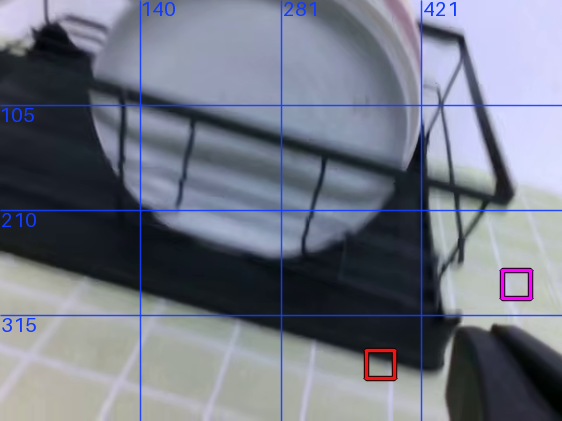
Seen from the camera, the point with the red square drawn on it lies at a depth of 32.1 centimetres.
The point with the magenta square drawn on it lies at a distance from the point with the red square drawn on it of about 16.9 centimetres.
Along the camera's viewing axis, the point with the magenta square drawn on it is 42.5 centimetres out.
